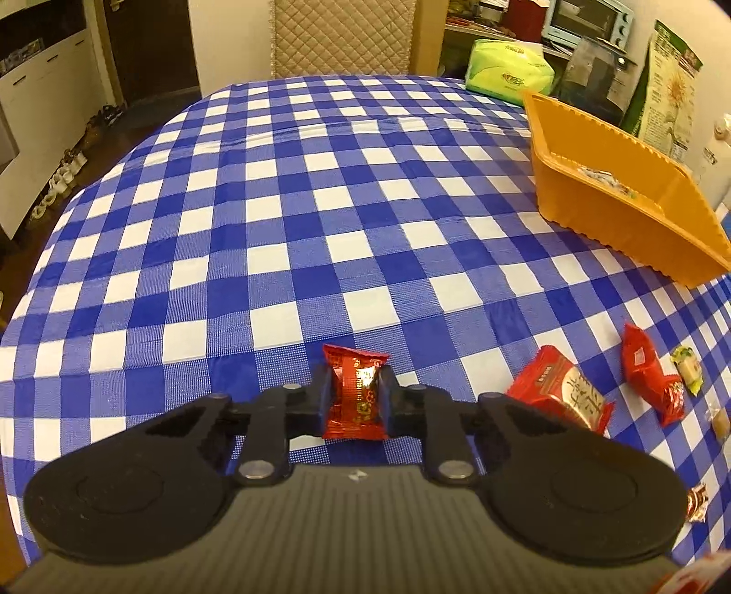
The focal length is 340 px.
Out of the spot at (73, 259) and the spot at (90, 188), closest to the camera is the spot at (73, 259).
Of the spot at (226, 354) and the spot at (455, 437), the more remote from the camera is the spot at (226, 354).
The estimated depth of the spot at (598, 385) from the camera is 17.3cm.
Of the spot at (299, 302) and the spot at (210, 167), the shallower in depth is the spot at (299, 302).
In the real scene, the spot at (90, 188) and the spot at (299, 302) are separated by 28.3cm, point to point.
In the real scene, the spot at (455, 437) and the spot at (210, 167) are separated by 30.1cm, point to point.
